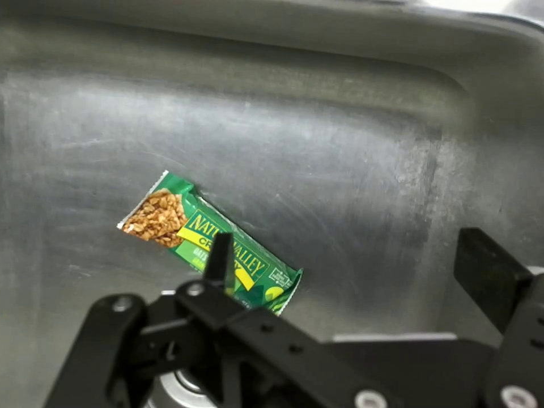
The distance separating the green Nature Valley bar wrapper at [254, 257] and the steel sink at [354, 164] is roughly 9.9 centimetres.
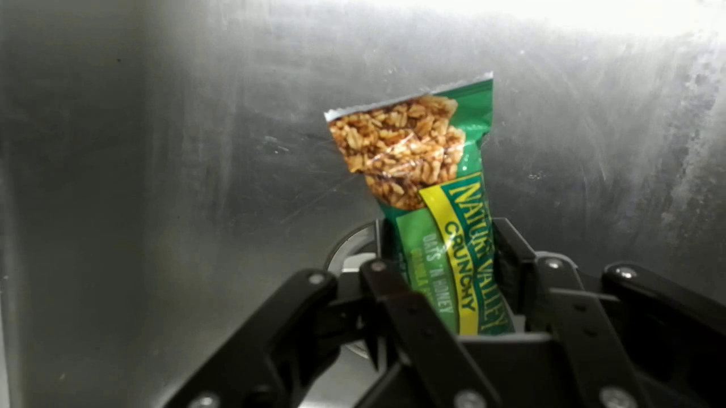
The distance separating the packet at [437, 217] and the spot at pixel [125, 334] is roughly 23.7 centimetres.
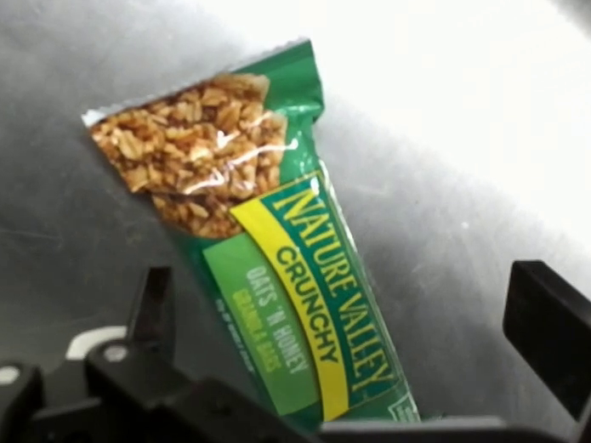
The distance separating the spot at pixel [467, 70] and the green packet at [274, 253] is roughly 8.0 centimetres.
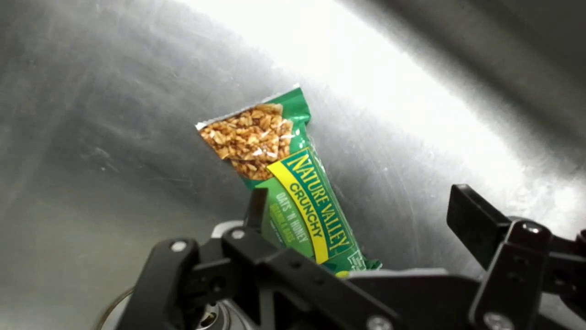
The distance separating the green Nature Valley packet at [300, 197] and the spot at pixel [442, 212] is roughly 10.2 centimetres.
